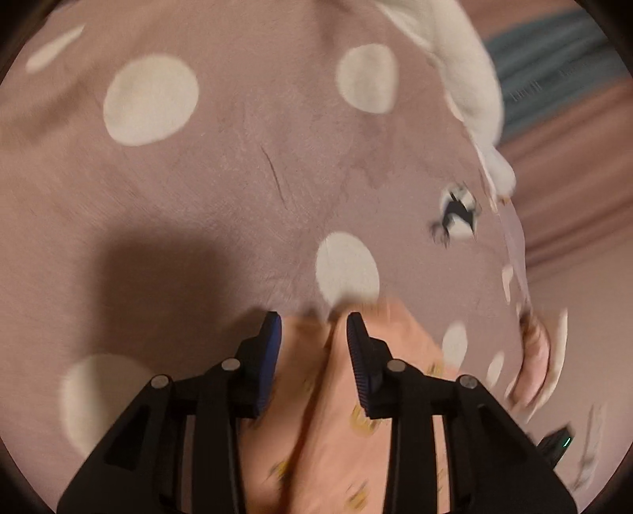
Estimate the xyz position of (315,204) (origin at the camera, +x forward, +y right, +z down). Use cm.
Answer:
(18.9, -0.2, -4.4)

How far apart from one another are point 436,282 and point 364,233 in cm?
11.6

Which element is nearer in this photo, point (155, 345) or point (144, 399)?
point (144, 399)

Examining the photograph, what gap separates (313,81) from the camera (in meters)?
0.158

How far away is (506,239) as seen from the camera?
35.2 cm

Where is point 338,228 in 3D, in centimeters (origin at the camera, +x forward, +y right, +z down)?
(20.0, 1.7, -2.6)

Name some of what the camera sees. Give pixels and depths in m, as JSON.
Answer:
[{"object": "peach garment", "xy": [317, 426], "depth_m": 0.128}, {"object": "pink blanket", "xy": [237, 189], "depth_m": 0.152}]

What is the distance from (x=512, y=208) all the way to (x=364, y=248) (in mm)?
944

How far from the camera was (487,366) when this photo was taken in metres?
0.318

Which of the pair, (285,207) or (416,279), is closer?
(285,207)

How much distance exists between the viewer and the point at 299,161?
0.179 m

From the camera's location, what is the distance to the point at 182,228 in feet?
0.417

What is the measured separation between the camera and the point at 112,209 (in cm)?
10.0

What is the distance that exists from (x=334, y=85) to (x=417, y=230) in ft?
0.556

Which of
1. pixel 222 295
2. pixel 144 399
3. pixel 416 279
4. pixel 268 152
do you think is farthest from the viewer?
pixel 416 279

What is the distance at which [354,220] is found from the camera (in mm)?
211

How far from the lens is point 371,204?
0.222 metres

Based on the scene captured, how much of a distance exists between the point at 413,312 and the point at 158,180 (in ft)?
0.817
